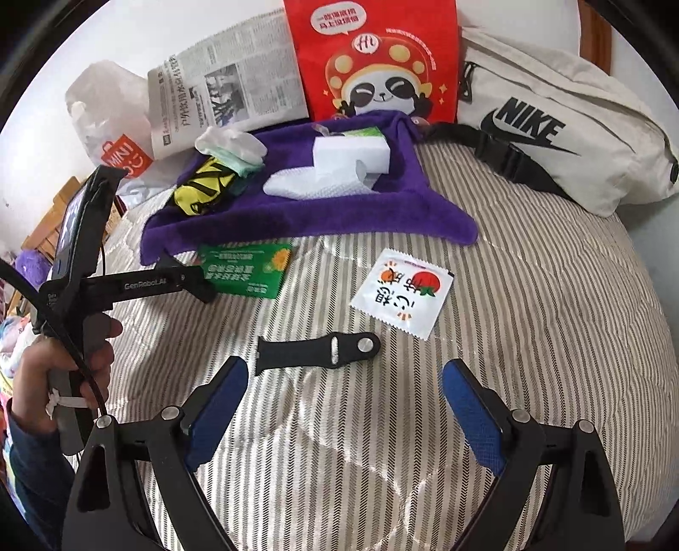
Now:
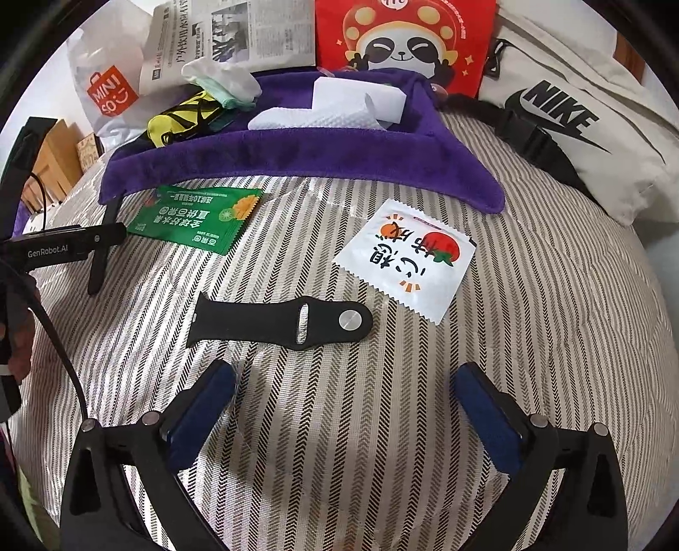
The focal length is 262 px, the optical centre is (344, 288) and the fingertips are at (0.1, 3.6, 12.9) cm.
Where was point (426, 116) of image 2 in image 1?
[409, 165]
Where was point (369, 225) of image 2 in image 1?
[373, 273]
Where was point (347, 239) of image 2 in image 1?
[358, 285]
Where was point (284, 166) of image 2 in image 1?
[302, 228]
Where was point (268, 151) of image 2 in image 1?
[288, 218]
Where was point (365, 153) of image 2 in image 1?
[362, 213]
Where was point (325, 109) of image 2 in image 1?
[326, 178]
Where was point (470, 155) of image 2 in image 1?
[446, 202]
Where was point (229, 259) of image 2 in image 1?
[275, 309]
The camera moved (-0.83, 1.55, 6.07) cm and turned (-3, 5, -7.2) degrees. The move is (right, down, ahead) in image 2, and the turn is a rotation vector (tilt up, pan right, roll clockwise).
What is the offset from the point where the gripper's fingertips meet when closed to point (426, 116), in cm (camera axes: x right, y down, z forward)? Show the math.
Match in image 1: (409, 165)
Lens distortion: too large to triangulate
Depth by eye ≈ 17.9 cm
Right of the camera ≈ 6.9 cm
Down from the camera ≈ -14.6 cm
Offset = (right, down, depth) - fingertips = (6.9, -14.6, 17.9) - (0.1, 3.6, 12.9) = (6.8, -18.2, 5.0) cm
If I closed now, would that point be between the fingertips? no
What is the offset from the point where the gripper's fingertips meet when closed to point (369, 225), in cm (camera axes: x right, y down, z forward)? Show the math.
Match in image 1: (373, 273)
Lens distortion: small
Corrected for the turn = (373, 273) rotated by (3, -5, 7.2) degrees = (353, 262)
Disparity in y = 262 - 225 = 37 px
Pixels from centre = 262 - 288 = -26 px
Depth = (focal length · move down - pixels from centre · move ahead) / disparity = (262 · 1.55 - (-26) · 6.07) / 37 = (406.1 - (-157.82)) / 37 = 563.92 / 37 = 15.2 cm
Right of the camera = (x - centre x) · depth / focal length = (369 - 344) · 15.2 / 262 = 1.5 cm
Down from the camera = (y - centre y) · depth / focal length = (225 - 288) · 15.2 / 262 = -3.7 cm
Offset = (right, down, depth) - fingertips = (1.5, -3.7, 15.2) - (0.1, 3.6, 12.9) = (1.4, -7.3, 2.3) cm
If I closed now, would that point be between the fingertips? no
